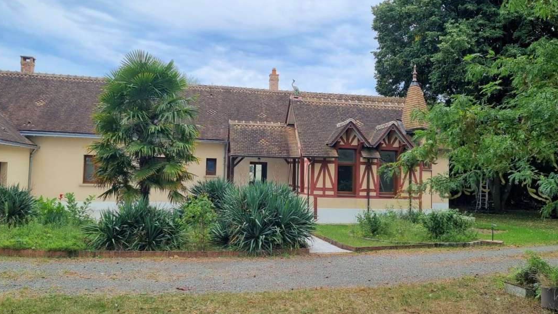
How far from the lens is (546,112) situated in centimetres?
410

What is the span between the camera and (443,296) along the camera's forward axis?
266 inches

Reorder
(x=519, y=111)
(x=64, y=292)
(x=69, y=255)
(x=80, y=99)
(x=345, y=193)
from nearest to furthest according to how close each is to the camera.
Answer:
(x=519, y=111), (x=64, y=292), (x=69, y=255), (x=345, y=193), (x=80, y=99)

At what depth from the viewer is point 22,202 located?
11.9 metres

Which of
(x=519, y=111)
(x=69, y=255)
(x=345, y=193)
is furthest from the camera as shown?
(x=345, y=193)

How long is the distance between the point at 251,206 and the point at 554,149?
23.3 ft

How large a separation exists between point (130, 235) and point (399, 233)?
7810 mm

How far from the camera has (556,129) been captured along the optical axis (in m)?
4.52

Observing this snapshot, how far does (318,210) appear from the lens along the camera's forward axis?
56.7ft

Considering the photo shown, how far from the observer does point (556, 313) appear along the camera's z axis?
5.89 metres

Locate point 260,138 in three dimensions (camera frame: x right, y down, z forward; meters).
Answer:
(-0.81, -0.82, 18.88)

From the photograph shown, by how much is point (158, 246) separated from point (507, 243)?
1021 centimetres

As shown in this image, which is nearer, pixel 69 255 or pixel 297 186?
pixel 69 255

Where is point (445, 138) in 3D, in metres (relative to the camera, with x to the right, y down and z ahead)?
(1.82, -0.20, 4.62)

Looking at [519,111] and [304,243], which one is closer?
[519,111]

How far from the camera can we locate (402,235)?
42.8 feet

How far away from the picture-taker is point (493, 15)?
22802 millimetres

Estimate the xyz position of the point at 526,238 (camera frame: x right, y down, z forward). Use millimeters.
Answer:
(8319, 2736, 14237)

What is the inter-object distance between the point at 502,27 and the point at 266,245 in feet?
65.1

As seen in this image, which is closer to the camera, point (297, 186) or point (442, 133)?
point (442, 133)

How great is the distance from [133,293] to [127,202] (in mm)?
4409

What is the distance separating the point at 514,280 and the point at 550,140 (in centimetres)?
329

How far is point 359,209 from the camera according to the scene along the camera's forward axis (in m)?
17.7
